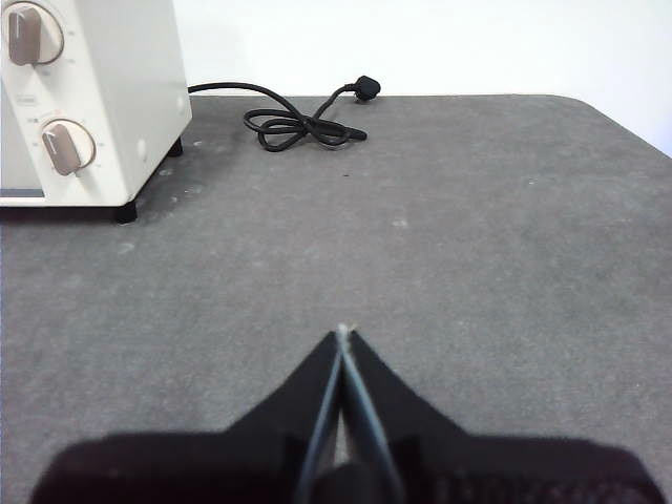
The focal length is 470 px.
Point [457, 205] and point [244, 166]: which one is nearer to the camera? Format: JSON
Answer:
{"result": "point [457, 205]"}
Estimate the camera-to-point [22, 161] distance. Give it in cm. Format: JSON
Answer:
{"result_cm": 35.0}
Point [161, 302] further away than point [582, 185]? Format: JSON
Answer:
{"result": false}
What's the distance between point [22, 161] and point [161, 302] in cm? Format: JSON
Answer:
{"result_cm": 15.6}
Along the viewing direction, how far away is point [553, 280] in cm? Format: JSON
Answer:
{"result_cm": 34.7}
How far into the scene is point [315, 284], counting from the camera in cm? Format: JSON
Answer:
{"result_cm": 33.8}
